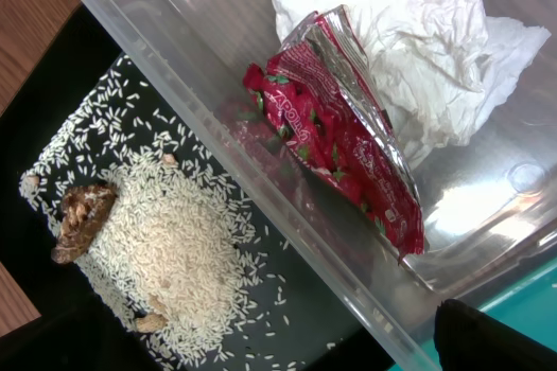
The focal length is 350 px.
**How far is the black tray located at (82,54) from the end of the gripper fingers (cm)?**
22.2

